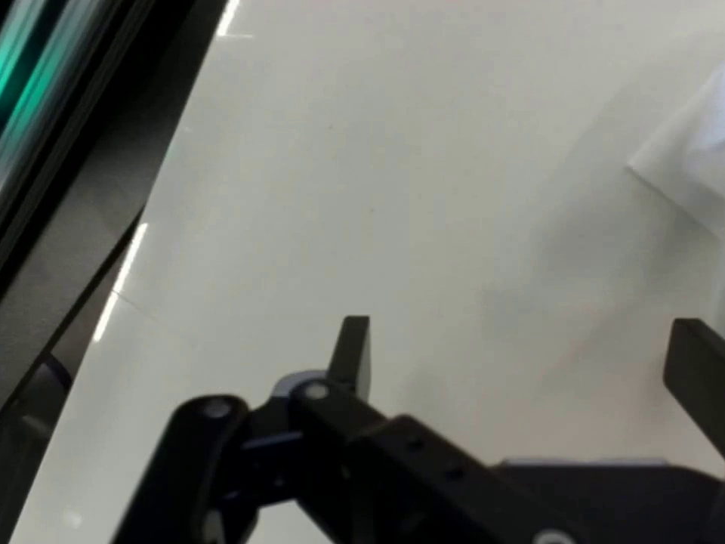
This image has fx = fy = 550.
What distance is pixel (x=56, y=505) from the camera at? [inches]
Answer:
The depth is 13.5 in.
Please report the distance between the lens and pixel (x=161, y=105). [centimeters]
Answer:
About 32.5 cm from the camera.
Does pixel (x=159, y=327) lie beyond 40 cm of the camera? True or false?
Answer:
false
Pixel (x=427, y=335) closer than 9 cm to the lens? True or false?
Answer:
false
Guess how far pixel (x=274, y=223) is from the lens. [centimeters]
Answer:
Maybe 21.7 cm.
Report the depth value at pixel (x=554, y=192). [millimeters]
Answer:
Approximately 177 mm.
